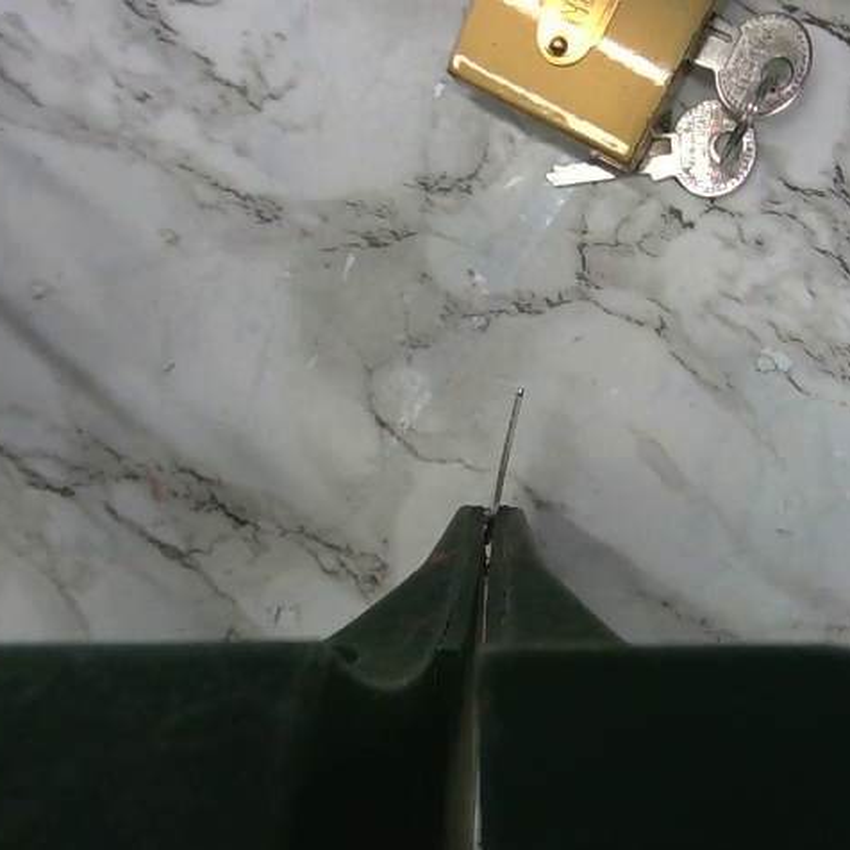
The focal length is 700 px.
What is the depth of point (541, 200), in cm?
16.0
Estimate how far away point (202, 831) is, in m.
0.03
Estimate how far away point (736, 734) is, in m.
0.03
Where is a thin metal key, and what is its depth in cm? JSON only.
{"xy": [686, 156], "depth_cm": 15.2}
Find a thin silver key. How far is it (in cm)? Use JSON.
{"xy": [745, 52], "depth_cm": 14.3}
